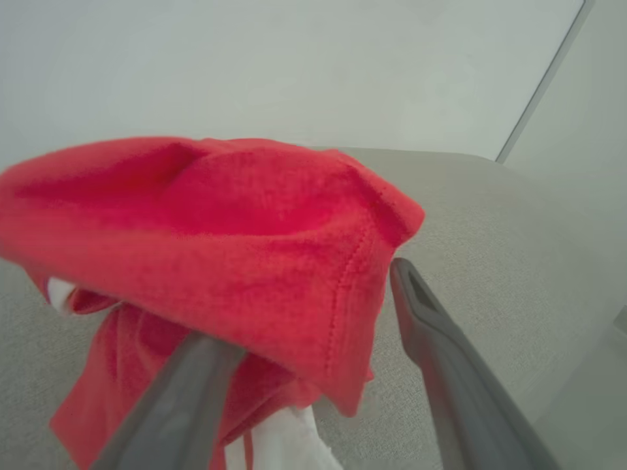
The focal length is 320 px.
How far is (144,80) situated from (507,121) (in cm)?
85.1

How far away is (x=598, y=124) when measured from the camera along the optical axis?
0.786m

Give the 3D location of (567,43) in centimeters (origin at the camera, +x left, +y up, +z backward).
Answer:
(-63.1, 48.0, -76.5)

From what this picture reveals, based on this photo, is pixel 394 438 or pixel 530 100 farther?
pixel 530 100

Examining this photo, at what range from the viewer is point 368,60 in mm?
589

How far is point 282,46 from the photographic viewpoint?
518 mm

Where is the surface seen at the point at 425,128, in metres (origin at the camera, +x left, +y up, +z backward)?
(-0.262, 0.247, -0.747)

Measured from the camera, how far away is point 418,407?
0.202 m

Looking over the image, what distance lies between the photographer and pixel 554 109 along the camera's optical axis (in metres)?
0.840

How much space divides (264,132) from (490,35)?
521mm

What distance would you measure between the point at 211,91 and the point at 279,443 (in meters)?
0.517

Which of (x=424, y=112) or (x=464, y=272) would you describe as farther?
(x=424, y=112)

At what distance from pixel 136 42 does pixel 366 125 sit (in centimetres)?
40.8

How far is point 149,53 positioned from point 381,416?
0.511m

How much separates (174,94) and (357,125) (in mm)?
337

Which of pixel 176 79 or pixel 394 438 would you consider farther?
pixel 176 79

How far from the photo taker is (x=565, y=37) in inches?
29.85

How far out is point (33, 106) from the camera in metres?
0.433

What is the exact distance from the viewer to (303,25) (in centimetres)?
51.3

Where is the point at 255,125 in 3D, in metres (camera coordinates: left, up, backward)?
(0.096, 0.186, -0.576)

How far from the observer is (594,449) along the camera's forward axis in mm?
558

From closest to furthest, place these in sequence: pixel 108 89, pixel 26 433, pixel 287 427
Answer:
pixel 287 427 → pixel 26 433 → pixel 108 89

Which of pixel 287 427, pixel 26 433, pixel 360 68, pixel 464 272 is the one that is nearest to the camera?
pixel 287 427
